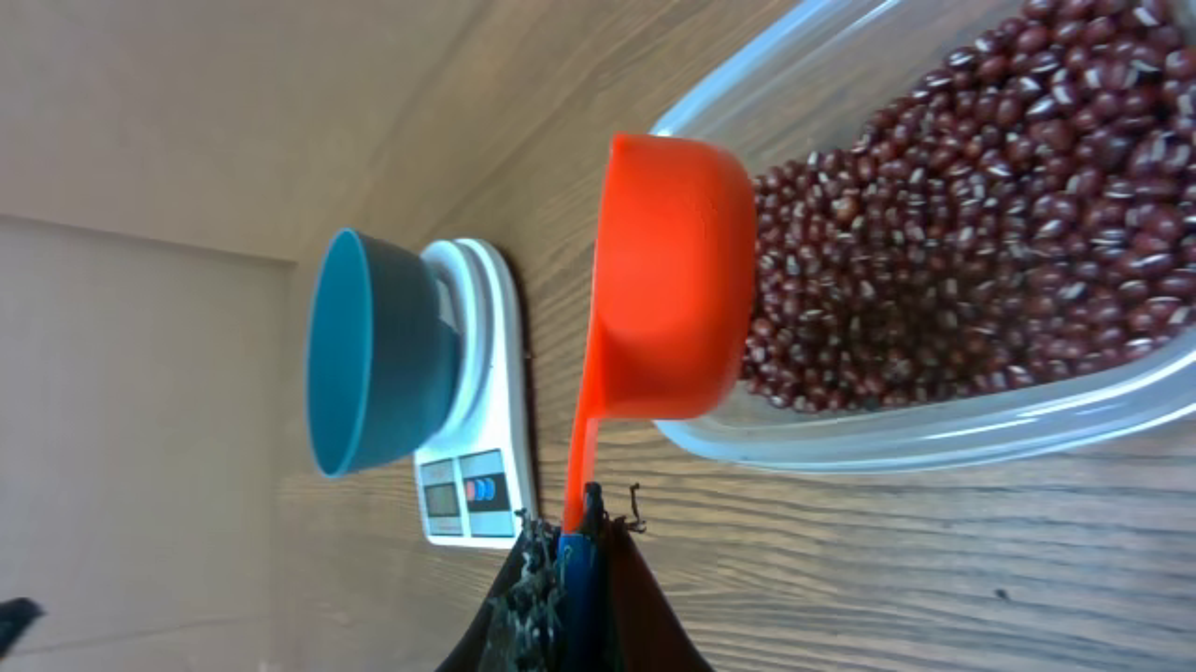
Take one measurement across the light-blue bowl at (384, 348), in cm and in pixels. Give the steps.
True span: about 13.9 cm
Opposite edges: (372, 465), (392, 244)
Apparent span = sqrt((392 - 372)^2 + (465 - 244)^2) = 222 px
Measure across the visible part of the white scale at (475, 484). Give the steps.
True span: about 20.7 cm
Opposite edges: (454, 242), (480, 545)
Apparent span = sqrt((480 - 454)^2 + (545 - 242)^2) = 304 px
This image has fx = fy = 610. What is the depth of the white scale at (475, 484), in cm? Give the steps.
Depth = focal length * true span / apparent span = 610 * 20.7 / 304 = 41.5 cm
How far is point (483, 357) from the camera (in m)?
0.39
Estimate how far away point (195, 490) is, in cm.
99.8
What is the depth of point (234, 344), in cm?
106.1
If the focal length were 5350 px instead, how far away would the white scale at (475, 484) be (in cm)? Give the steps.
Depth = focal length * true span / apparent span = 5350 * 20.7 / 304 = 364.3 cm
